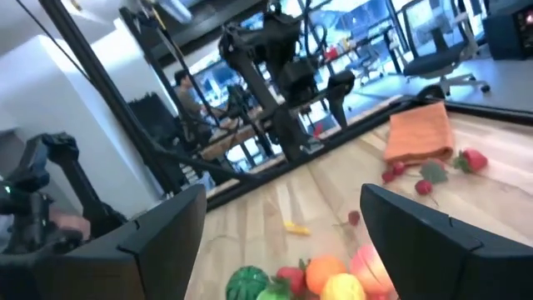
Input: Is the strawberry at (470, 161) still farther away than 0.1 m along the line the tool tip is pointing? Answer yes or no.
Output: Yes.
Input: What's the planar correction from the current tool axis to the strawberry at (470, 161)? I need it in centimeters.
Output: Shift 30.1 cm to the right and 10.5 cm down.
